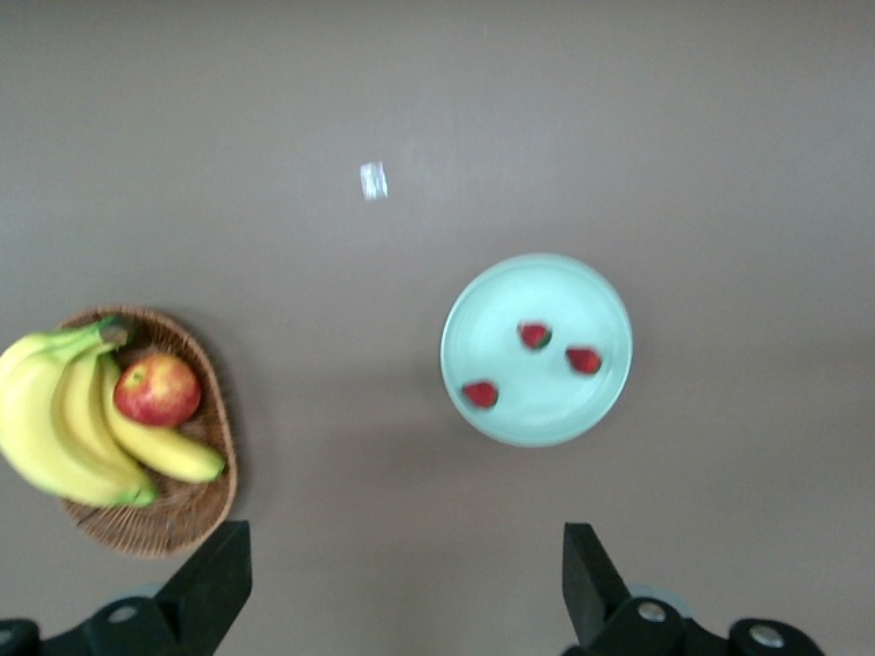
If this photo were printed as a transparency, would the brown wicker basket at pixel (207, 369) appear on the left or right when viewed face-down?
Right
After mirroring the image horizontally, which of the two has the smaller x coordinate, the red apple at pixel (157, 391) or the berries at pixel (481, 397)?
The berries
Put a dot at the midpoint of the berries at pixel (481, 397) and the red apple at pixel (157, 391): is the berries at pixel (481, 397) to the dot's left or right?
Right
